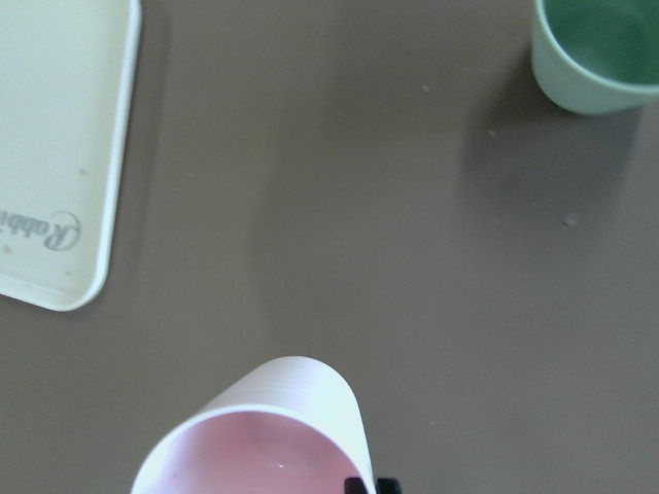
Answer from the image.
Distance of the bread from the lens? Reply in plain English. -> I don't see any bread in this image.
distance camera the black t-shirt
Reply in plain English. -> I can't tell, because I don't see any black t-shirt.
